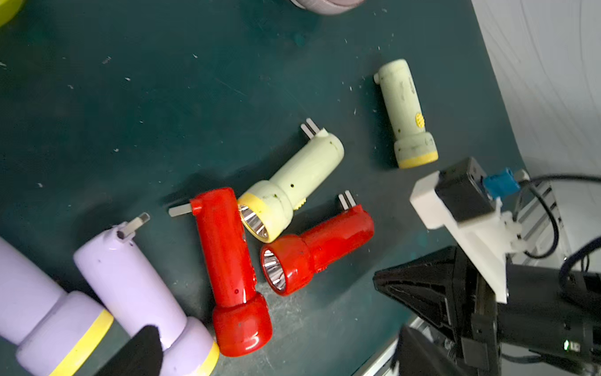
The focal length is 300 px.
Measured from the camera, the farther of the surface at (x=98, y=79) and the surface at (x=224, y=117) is the surface at (x=224, y=117).
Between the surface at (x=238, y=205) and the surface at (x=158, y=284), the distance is 3.2 inches.
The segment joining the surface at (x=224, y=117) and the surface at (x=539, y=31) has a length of 22.3 inches.
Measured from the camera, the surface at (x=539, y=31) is 20.7 inches away.
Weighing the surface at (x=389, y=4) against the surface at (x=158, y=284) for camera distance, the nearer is the surface at (x=158, y=284).
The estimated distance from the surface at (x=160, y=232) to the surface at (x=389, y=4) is 15.7 inches.
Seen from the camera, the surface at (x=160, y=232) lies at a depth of 9.4 inches.
